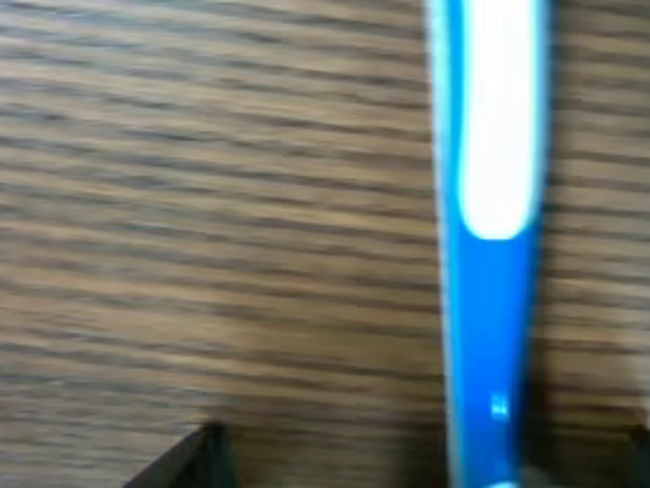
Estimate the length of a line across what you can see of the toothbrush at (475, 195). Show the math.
Actual size ≈ 1.1 cm
Edge pixels: (440, 197), (541, 194)
Apparent size = sqrt((541 - 440)^2 + (197 - 194)^2) = 101 px
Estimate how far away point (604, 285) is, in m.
0.090
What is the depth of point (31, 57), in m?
0.079
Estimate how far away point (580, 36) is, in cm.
7.9
